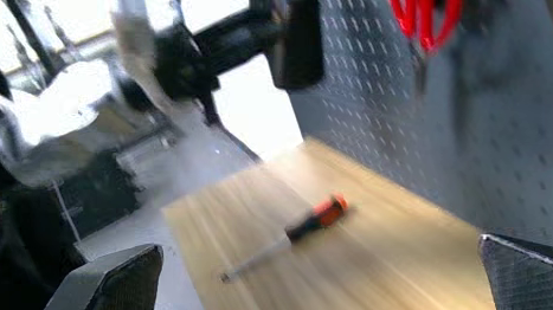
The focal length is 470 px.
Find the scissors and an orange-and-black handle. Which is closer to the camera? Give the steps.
Scissors: at (413, 14), depth ~ 36.1 cm
Orange-and-black handle: at (332, 210), depth ~ 57.3 cm
Depths: 36.1 < 57.3
Closer: scissors
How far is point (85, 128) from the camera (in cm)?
40.3
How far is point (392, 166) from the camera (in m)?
0.592
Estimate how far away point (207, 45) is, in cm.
37.2
